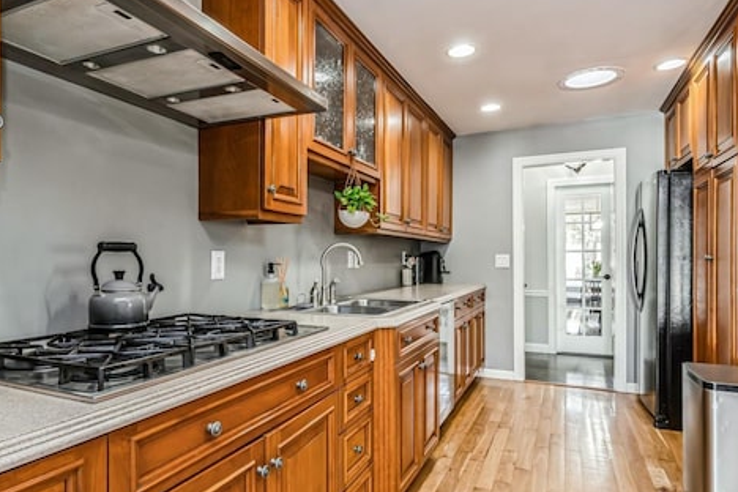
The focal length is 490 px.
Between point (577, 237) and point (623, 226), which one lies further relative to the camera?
point (577, 237)

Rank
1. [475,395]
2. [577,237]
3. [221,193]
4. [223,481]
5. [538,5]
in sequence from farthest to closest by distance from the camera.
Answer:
[577,237], [475,395], [538,5], [221,193], [223,481]

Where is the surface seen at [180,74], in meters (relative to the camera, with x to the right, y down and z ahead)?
(-0.58, -0.52, 1.50)

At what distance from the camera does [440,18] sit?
2553 mm

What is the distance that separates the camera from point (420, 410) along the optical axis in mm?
2503

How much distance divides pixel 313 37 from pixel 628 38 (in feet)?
5.96

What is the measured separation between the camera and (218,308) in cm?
209

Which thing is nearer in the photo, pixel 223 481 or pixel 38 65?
pixel 223 481

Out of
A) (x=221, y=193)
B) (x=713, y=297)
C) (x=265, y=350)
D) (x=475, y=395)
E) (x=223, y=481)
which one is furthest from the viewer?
(x=475, y=395)

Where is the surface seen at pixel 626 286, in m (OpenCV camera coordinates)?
(2.19, 0.35, 4.29)

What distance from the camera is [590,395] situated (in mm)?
4236

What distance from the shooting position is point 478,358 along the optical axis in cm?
434

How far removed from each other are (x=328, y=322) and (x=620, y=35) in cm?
228

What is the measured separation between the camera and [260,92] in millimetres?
1628

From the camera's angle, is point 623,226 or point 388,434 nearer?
point 388,434

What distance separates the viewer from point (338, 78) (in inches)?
100

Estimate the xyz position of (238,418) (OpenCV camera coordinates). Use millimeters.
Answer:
(-324, 429, 1195)

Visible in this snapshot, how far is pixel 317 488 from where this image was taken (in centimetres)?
156

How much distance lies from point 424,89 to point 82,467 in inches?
130

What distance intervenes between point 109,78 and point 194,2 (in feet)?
1.34

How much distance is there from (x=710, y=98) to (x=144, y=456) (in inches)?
131

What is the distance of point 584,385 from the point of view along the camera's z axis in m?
4.53

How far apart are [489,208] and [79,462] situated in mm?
4415
